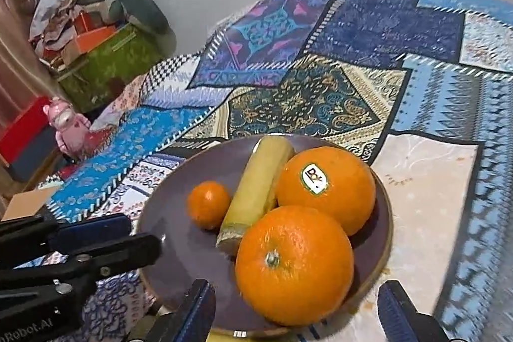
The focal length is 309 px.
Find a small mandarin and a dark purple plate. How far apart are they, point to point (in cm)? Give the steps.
Small mandarin: at (208, 204), depth ~ 21.7 cm
Dark purple plate: at (169, 230), depth ~ 23.1 cm
Offset across the image ~ 4.2 cm
Depth offset = 23.1 - 21.7 = 1.4 cm
Straight-line distance = sqrt(offset across the image**2 + depth offset**2) = sqrt(4.2**2 + 1.4**2) = 4.4 cm
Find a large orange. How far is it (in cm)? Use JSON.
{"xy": [295, 264], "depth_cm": 14.6}
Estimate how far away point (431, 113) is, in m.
0.271
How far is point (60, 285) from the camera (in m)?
0.094
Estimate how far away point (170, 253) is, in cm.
21.5
